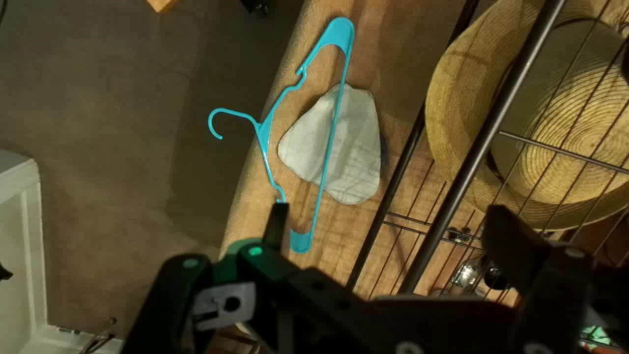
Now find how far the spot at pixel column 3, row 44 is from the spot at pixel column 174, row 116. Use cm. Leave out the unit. 67.7
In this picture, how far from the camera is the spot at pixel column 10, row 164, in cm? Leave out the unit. 146.3
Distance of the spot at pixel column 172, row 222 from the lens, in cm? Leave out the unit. 165.8
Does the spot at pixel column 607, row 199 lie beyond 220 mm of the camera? Yep.
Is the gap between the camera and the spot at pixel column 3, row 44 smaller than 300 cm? Yep.
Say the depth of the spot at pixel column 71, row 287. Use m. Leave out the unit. 1.856
